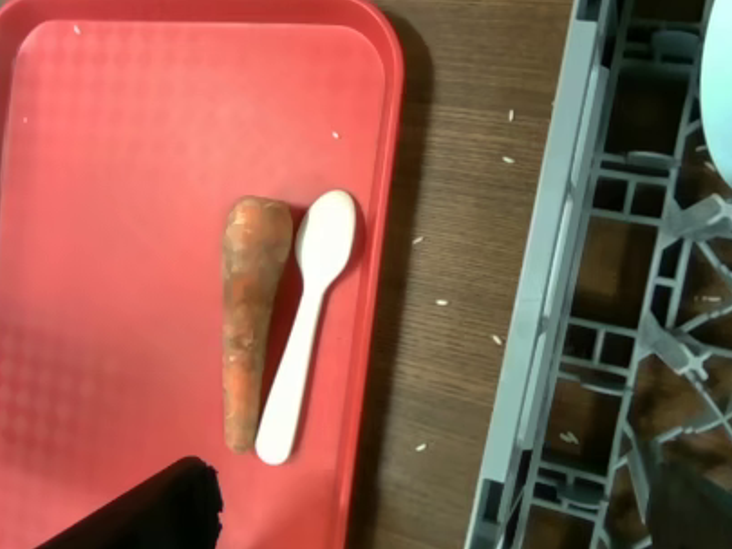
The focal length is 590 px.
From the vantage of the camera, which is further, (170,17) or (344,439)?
(170,17)

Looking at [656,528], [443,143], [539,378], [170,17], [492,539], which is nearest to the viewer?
[656,528]

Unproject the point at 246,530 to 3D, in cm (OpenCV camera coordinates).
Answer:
(-6.9, 15.0, 35.2)

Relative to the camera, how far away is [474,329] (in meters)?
0.303

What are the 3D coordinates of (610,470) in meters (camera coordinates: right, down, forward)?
(0.114, 0.092, 0.262)

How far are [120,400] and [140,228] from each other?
10.9 centimetres

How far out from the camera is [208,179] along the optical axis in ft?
1.185

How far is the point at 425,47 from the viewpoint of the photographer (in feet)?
1.025

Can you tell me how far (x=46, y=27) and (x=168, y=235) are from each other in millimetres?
169

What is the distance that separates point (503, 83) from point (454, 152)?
4.3 centimetres

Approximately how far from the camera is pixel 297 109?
0.339 m

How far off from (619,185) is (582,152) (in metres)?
0.062

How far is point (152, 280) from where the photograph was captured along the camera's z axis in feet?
1.237

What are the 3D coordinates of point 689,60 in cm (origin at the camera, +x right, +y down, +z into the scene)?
(14.6, -9.7, 25.0)

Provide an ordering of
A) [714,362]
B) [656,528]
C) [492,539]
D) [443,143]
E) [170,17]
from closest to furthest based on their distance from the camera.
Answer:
1. [656,528]
2. [492,539]
3. [714,362]
4. [443,143]
5. [170,17]

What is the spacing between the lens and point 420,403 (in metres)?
0.315

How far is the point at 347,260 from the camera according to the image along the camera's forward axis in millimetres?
326

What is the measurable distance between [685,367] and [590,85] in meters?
0.106

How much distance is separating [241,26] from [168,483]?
32.4cm

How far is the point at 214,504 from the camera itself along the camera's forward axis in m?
0.099

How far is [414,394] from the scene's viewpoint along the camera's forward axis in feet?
1.037

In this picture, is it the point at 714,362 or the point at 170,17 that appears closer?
the point at 714,362

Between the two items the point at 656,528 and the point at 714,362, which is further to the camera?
the point at 714,362
